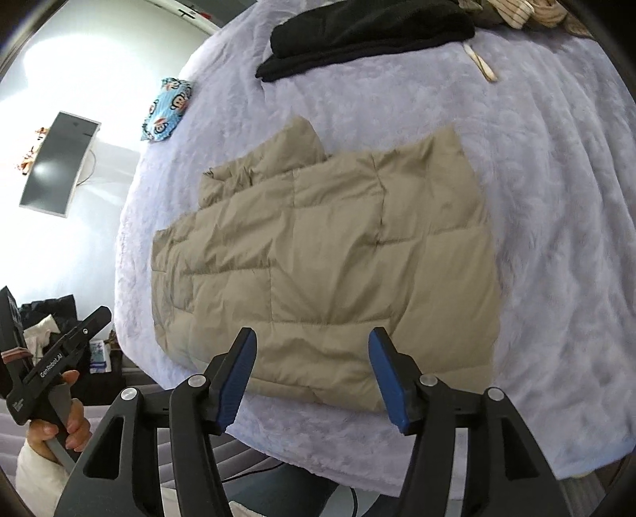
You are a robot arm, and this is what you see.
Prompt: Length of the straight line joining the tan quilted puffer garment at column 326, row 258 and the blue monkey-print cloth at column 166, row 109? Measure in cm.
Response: around 88 centimetres

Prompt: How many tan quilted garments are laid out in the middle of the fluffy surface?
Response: One

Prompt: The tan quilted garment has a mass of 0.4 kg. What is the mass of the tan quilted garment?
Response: 0.4 kg

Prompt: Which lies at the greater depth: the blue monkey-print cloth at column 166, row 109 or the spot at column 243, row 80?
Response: the blue monkey-print cloth at column 166, row 109

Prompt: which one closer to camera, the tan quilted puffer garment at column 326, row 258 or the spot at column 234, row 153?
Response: the tan quilted puffer garment at column 326, row 258

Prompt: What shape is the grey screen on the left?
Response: Rectangular

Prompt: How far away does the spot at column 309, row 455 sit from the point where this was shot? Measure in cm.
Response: around 26 centimetres

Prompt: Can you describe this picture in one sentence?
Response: A tan quilted puffer garment lies spread out on a fluffy pale lavender surface, with a folded black cloth beyond it and black gripper jaws at the bottom of the view.

